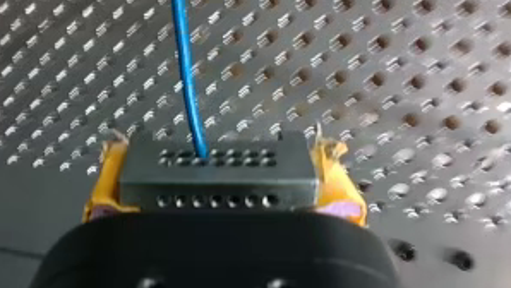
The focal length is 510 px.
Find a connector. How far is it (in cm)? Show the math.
Position in the image: (216, 189)
Opposite edges: (122, 170), (314, 170)
Span in the image = 314 - 122 = 192 px
Actual span ≈ 4.3 cm
Distance from the camera = focal length * actual span / span in the image = 510 * 4.3 / 192 = 11.4 cm
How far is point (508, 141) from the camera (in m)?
0.270
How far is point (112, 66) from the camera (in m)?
0.320
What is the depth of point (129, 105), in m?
0.323
